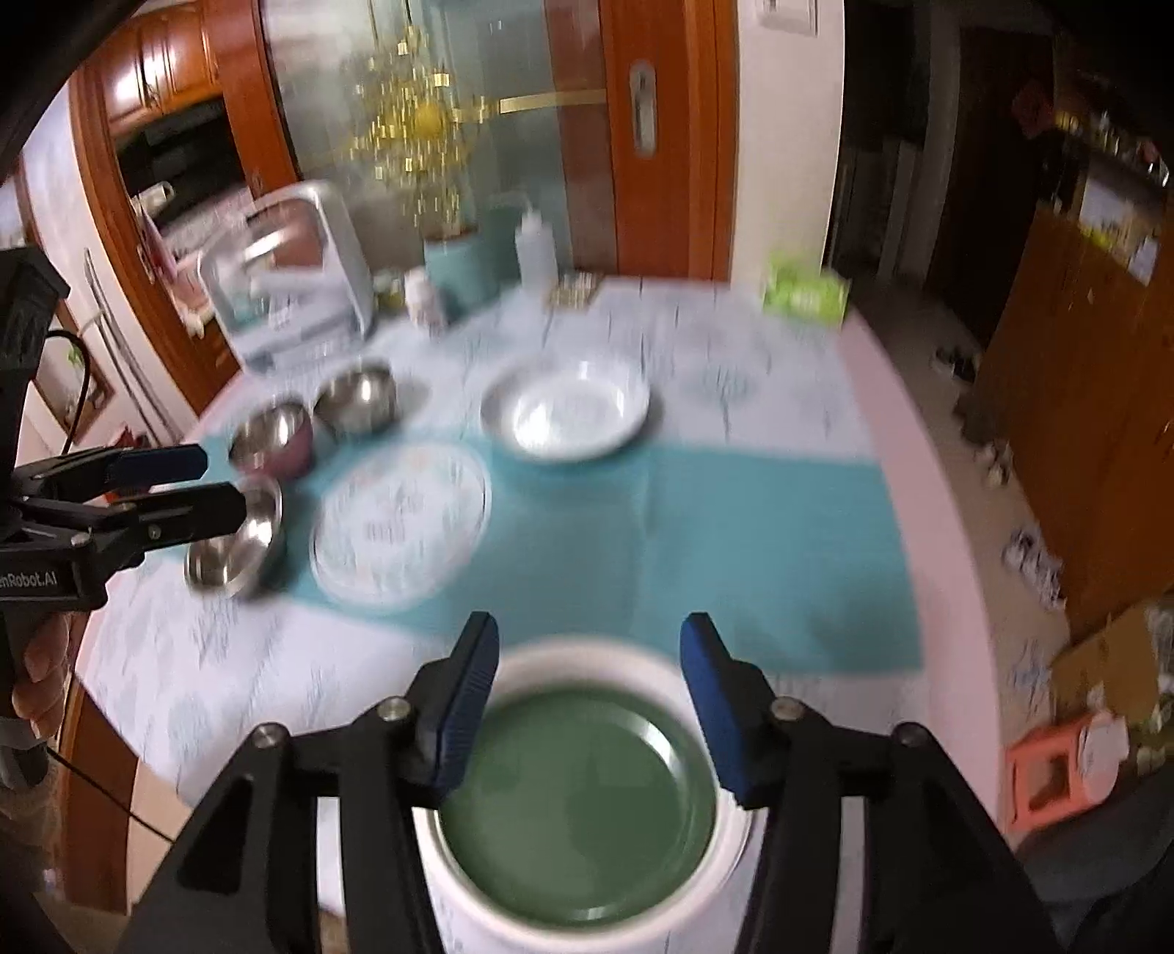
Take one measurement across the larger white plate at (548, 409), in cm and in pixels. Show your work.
True size ≈ 17.8 cm
Edges: (480, 410), (648, 410)
Apparent size = 648 − 480 = 168 px
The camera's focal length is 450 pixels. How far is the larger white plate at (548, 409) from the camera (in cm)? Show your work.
Depth = focal length × true size / apparent size = 450 × 17.8 / 168 = 47.7 cm
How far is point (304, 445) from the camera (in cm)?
45.1
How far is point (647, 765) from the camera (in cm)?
26.0
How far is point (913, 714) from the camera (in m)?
0.254
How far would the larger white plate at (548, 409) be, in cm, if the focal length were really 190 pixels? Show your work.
Depth = focal length × true size / apparent size = 190 × 17.8 / 168 = 20.1 cm
